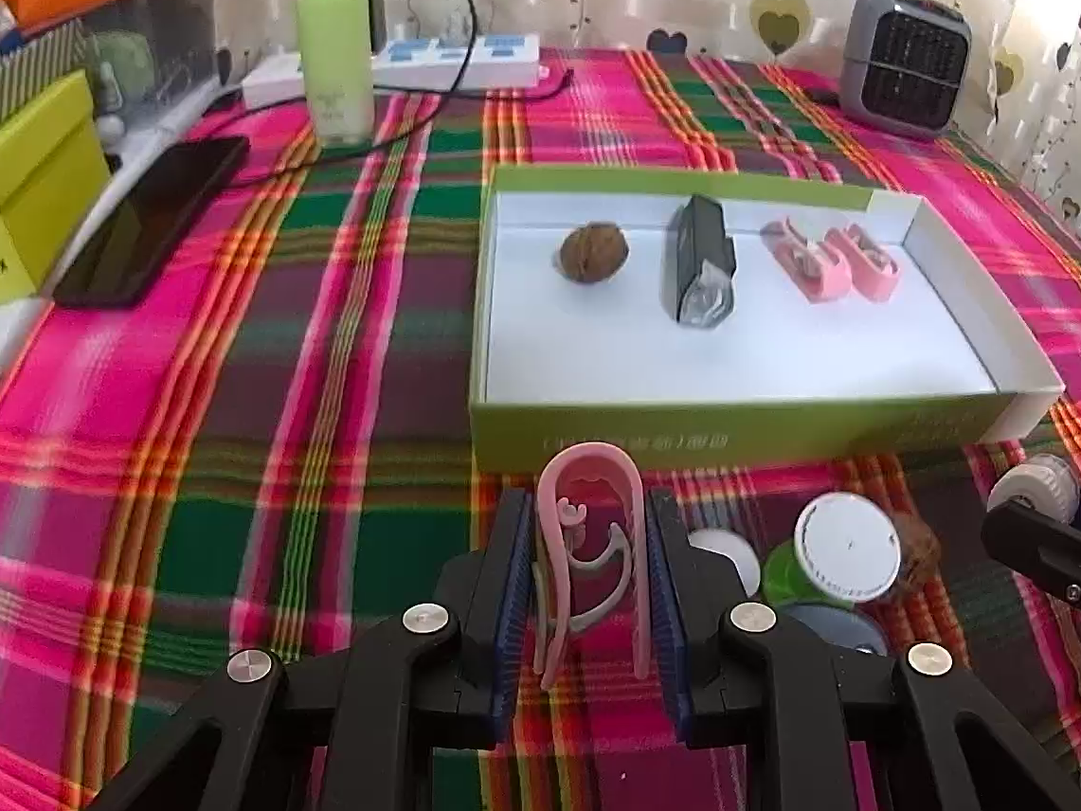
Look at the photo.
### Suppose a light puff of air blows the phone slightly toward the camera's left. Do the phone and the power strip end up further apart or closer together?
Further apart

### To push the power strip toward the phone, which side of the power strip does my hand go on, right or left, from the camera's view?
Right

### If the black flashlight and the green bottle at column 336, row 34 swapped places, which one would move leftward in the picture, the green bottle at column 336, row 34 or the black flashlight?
The black flashlight

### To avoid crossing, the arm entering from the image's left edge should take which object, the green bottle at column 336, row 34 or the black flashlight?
The green bottle

